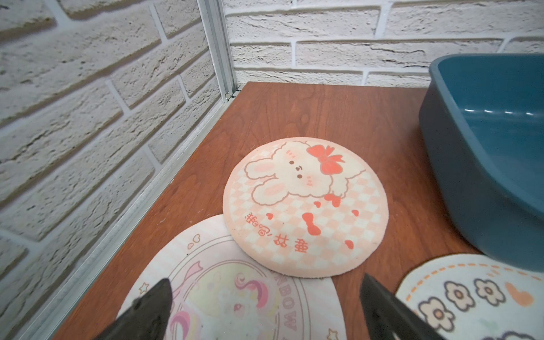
In a 1x2 grid whose cells are indexed by increasing x, which cell contains the floral coaster at column 478, row 299, column 0 or column 1? -> column 1
If this photo were cropped to just its left half, would most of the floral coaster at column 478, row 299 survive the crop? -> no
